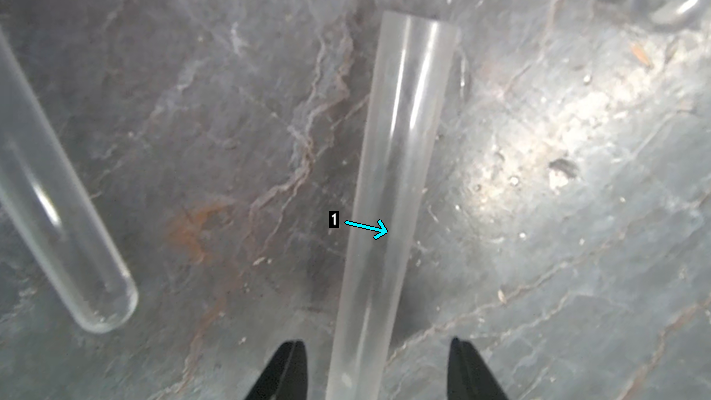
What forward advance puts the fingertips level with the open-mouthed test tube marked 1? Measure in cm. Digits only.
1.8

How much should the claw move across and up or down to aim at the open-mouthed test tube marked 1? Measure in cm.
0.2 right, then 2.4 up

